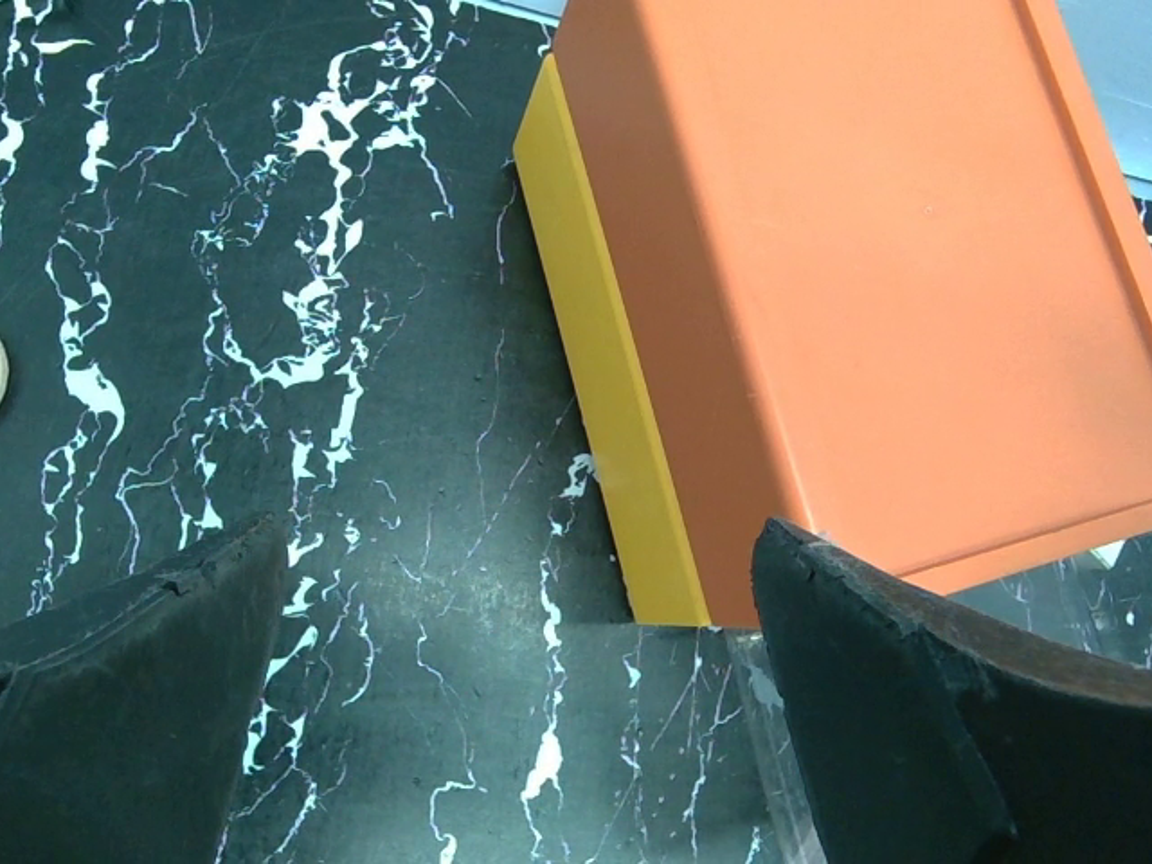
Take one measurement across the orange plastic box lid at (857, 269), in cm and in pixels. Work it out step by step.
Actual size ≈ 17.2 cm
Opposite edges: (633, 332), (1127, 195)
Size in pixels = √((1127 − 633)² + (332 − 195)²) = 513 px
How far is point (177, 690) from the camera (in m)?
0.10
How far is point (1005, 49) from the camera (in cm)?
26.6
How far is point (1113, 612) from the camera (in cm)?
40.3
